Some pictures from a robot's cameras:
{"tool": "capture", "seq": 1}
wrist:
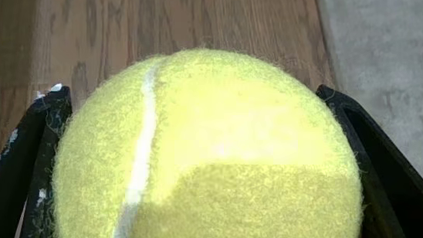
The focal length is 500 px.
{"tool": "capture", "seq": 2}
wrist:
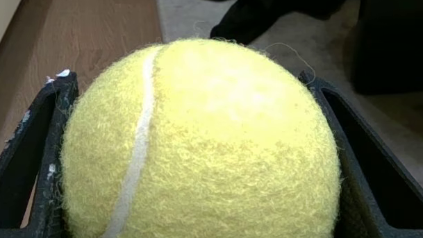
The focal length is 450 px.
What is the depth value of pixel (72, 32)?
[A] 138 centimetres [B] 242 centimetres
[A] 138 centimetres
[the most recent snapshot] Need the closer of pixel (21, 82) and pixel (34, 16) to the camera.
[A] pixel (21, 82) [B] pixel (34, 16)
[A] pixel (21, 82)
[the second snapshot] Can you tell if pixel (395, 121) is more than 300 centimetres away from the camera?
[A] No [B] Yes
[A] No
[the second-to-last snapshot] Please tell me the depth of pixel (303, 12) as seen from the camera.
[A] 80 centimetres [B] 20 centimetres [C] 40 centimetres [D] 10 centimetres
[A] 80 centimetres
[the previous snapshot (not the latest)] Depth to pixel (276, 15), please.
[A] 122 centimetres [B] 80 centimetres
[B] 80 centimetres
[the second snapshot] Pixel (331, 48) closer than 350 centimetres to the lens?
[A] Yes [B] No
[A] Yes
